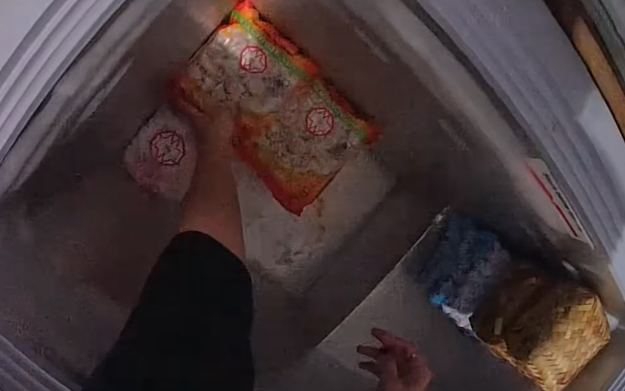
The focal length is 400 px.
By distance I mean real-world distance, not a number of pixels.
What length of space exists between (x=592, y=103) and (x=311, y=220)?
0.761 meters

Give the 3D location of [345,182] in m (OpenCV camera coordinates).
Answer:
(0.080, -0.031, 0.949)

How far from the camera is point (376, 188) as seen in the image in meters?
0.955

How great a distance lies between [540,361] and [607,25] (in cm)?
44.7

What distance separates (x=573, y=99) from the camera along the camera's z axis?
0.823 ft

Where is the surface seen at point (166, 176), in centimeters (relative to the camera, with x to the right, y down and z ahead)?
(-30.1, -3.4, 78.7)

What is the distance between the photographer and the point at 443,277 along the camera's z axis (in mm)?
698

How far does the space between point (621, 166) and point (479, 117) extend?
14.6 centimetres

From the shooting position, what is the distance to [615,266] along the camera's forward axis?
348 mm

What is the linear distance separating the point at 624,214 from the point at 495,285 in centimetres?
31.8

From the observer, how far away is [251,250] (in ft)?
3.259

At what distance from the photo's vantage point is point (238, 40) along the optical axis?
0.608m

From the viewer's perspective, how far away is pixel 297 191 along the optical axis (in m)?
0.718

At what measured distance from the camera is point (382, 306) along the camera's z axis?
784 millimetres

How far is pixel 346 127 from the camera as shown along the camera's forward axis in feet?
2.310

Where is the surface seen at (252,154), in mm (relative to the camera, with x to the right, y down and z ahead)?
(-106, -73, 698)
